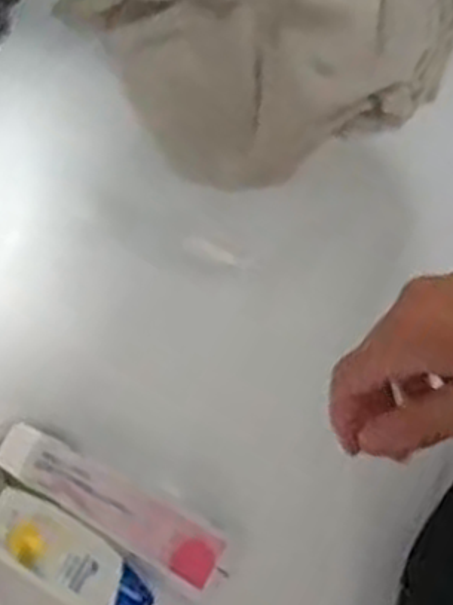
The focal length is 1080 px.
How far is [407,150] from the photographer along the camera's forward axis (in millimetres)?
760

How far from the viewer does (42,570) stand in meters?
0.75

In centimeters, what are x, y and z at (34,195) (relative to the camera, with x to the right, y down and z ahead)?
(-14.0, -7.8, 78.0)

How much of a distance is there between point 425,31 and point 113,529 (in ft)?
1.31

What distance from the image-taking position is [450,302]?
492 mm

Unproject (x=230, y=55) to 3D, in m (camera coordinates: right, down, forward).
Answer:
(0.003, -0.162, 0.702)

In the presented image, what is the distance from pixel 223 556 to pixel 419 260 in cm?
24.9

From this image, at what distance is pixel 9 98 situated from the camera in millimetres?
759

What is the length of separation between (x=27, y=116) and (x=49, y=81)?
0.03 metres

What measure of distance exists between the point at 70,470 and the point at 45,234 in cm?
16.9

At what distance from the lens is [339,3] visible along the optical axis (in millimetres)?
689

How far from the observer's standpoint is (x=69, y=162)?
0.78 m

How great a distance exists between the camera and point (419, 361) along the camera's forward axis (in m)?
0.51

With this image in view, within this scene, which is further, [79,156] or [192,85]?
[79,156]

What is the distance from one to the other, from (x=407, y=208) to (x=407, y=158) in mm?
37

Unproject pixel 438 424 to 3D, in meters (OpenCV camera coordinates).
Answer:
(0.095, 0.054, 0.504)

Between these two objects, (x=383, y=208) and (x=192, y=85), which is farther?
(x=383, y=208)

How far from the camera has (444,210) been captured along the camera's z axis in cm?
77.8

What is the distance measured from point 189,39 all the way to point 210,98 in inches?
1.64

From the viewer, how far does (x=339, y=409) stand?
540 millimetres
